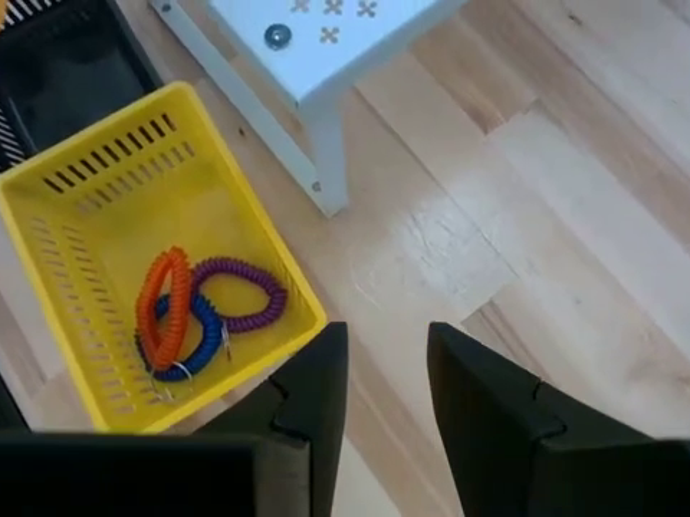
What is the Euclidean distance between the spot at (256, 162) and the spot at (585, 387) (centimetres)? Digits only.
23.3
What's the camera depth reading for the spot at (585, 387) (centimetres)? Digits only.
25.7
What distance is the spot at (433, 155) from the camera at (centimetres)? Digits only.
29.2
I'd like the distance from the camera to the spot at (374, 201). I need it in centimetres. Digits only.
28.6
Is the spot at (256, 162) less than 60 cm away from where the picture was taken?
Yes
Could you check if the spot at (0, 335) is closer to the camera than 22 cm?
No
